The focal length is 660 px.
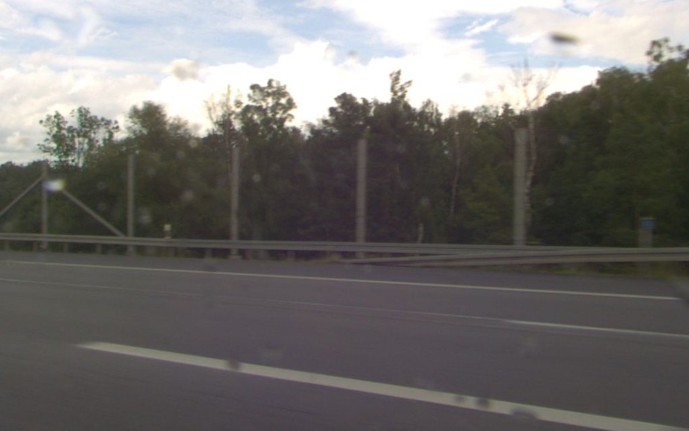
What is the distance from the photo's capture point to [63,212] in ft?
255

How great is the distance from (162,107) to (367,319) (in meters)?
53.4

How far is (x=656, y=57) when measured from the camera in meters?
51.5

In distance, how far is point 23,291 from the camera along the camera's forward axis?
1228 cm

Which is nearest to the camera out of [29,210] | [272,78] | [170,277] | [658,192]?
[170,277]

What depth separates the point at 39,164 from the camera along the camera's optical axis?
110 ft

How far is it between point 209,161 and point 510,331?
5503cm

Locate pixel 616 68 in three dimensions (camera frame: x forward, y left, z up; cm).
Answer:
(5925, -2443, 1267)

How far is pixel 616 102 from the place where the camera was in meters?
58.6

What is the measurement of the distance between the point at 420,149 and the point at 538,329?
5695 centimetres

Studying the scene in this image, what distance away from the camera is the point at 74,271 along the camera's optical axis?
54.9 ft

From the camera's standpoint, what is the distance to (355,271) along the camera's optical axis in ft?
55.3

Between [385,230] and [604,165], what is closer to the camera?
[604,165]

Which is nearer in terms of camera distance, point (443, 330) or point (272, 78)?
point (443, 330)

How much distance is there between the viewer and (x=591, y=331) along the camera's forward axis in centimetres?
819

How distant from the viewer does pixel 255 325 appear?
8568 millimetres

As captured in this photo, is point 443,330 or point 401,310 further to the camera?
point 401,310

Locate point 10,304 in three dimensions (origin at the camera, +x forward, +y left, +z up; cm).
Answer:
(1070, 536, -137)

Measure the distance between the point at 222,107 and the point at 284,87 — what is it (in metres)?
7.14

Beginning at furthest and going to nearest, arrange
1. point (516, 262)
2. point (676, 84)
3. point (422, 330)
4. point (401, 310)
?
point (676, 84)
point (516, 262)
point (401, 310)
point (422, 330)

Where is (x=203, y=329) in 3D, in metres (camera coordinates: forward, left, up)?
(8.38, 1.78, -1.38)

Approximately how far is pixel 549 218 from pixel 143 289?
4551 cm

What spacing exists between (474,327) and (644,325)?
7.30 ft
